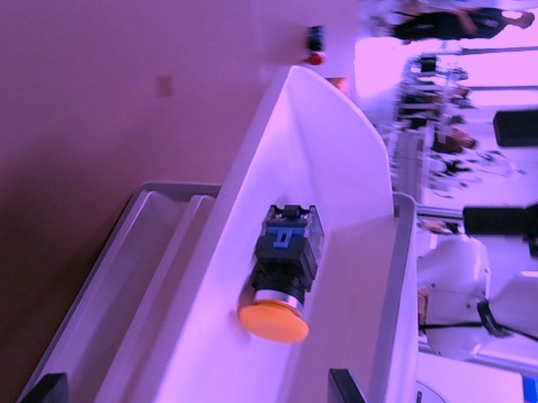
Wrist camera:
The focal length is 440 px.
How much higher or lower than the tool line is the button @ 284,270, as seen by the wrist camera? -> up by 20 millimetres
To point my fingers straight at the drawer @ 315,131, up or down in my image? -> up
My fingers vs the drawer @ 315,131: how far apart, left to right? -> right by 74 millimetres
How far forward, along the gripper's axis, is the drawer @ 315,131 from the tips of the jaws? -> 165 millimetres
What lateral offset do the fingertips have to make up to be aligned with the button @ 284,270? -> right by 43 millimetres
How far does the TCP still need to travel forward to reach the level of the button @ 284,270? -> 98 millimetres
